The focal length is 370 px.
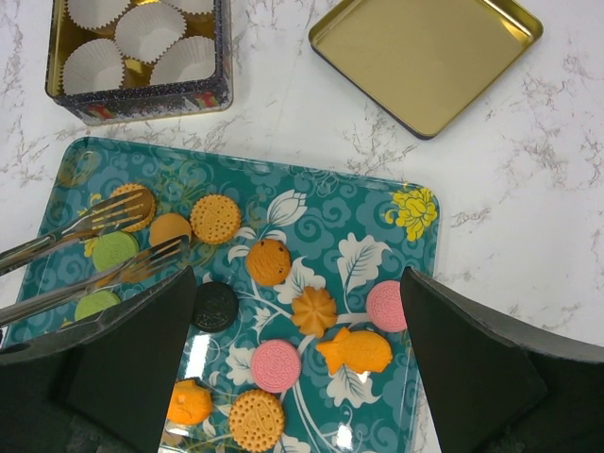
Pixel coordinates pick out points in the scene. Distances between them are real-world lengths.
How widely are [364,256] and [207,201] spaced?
0.157 metres

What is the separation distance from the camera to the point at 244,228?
1.163 feet

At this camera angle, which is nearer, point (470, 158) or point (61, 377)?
point (61, 377)

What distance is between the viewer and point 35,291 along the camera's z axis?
14.14 inches

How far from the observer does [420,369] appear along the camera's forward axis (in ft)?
0.417

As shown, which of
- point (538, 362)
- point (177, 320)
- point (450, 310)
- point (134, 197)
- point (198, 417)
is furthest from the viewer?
point (134, 197)

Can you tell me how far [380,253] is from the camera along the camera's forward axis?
339mm

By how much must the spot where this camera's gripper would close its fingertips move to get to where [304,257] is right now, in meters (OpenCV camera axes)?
(0.006, 0.007, 0.195)

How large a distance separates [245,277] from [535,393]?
0.970ft

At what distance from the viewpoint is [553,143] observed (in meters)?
0.351

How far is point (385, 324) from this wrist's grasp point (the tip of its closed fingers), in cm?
19.8

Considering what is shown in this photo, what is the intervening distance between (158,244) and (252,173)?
0.113 meters

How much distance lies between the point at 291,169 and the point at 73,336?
286mm

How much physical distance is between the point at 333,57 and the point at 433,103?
11.4 centimetres

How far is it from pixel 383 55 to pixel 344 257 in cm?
21.6

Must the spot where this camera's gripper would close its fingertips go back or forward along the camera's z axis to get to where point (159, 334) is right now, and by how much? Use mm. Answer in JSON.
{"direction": "back", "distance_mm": 35}

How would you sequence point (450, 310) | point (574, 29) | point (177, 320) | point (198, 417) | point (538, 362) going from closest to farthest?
point (538, 362)
point (450, 310)
point (177, 320)
point (198, 417)
point (574, 29)

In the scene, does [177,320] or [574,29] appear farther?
[574,29]

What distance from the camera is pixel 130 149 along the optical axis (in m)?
0.378

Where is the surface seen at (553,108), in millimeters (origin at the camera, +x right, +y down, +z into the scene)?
(248, -117, 358)

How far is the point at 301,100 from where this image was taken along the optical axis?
38.2cm

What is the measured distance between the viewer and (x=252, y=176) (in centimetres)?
36.6

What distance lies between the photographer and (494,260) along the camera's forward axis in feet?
1.093

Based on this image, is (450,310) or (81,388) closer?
(81,388)

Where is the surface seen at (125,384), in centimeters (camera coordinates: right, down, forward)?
(-4.4, 4.0, 9.2)

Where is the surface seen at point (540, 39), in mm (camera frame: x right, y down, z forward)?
(246, -193, 374)

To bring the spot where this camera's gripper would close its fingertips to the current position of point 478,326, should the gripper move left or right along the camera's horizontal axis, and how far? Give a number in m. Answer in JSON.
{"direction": "right", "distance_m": 0.045}
